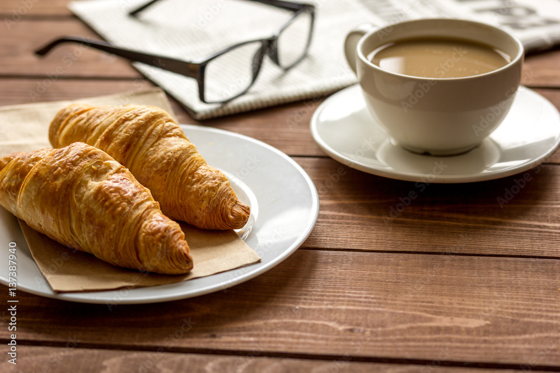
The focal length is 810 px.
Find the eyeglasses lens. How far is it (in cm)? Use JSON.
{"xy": [231, 72], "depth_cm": 57.5}
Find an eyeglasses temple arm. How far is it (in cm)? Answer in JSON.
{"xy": [130, 56], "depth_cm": 53.7}
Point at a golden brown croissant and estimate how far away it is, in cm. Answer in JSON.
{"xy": [156, 161], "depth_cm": 40.7}
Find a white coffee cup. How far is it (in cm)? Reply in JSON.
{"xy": [437, 97], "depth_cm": 42.7}
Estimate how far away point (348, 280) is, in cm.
38.8
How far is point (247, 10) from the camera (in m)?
0.680
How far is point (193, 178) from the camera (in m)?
0.407
